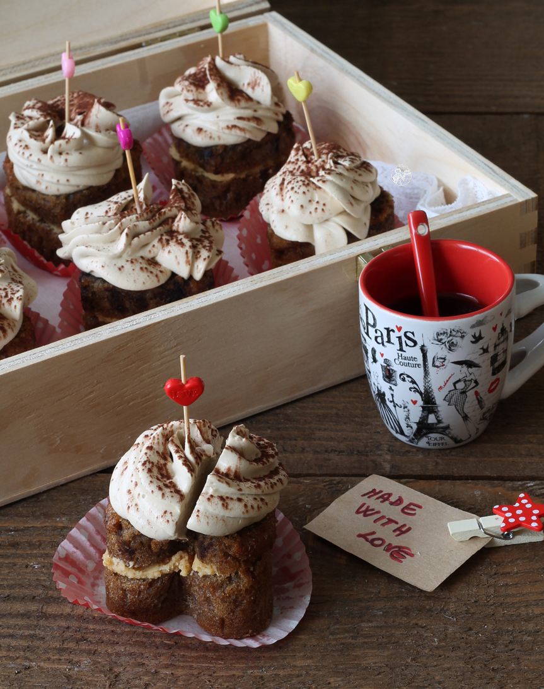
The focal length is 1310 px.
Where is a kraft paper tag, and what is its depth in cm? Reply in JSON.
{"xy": [396, 530], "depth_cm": 56.2}
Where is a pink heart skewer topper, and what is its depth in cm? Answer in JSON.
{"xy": [127, 148], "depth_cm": 63.3}
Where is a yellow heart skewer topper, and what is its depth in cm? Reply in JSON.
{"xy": [302, 98], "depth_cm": 65.6}
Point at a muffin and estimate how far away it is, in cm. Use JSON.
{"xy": [193, 529], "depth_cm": 50.5}
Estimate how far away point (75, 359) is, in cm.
57.1
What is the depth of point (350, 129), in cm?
79.0
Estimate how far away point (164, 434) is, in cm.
52.9
